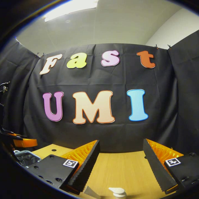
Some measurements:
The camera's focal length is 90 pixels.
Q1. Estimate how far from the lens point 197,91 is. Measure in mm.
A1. Approx. 413 millimetres

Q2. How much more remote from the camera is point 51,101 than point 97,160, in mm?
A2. Approx. 247 millimetres

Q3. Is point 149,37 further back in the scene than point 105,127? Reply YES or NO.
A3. YES

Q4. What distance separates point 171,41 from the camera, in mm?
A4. Approx. 740 millimetres

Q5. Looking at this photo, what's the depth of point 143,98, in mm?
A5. Approx. 741 millimetres

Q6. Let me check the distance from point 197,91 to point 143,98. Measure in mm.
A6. Approx. 567 millimetres

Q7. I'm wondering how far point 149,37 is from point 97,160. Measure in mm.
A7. Approx. 2846 millimetres

